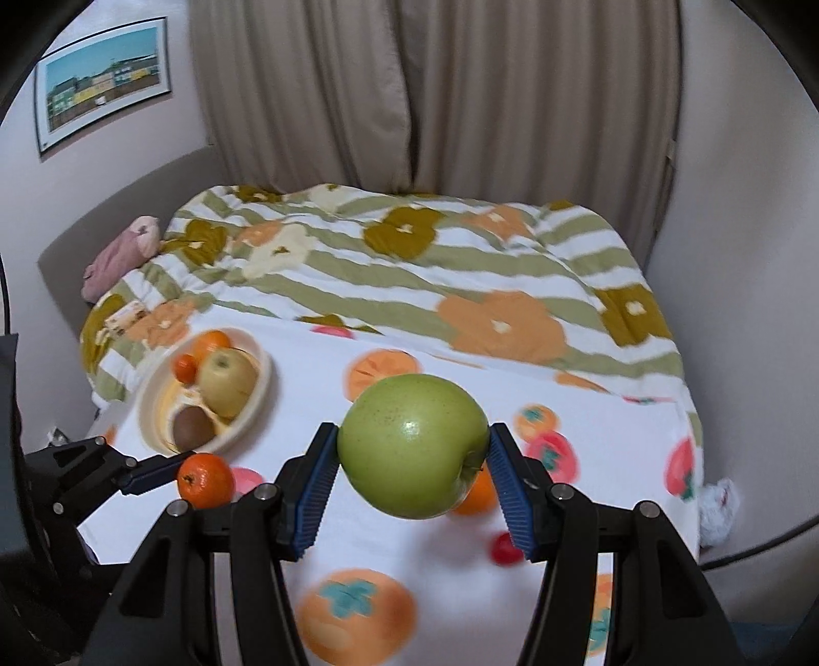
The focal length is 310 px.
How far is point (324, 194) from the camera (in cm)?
117.2
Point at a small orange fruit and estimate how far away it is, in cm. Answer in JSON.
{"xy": [206, 482], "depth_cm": 13.7}
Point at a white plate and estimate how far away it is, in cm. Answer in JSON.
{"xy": [160, 378], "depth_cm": 32.5}
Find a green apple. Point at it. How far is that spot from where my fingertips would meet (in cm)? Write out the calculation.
Where the fingertips would meet: pixel (412, 437), depth ≈ 12.9 cm
Green apple: pixel (413, 438), depth ≈ 9.2 cm
Forward = object depth - fingertip depth = 9.2 - 12.9 = -3.7 cm
Right of the fingertips ≈ 0.0 cm
Down from the fingertips ≈ -1.0 cm
Distance = √(forward² + right² + down²) = √((-3.7)² + 0.0² + (-1.0)²) = 3.8 cm
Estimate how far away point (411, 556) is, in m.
0.215
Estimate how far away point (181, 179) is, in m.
1.016
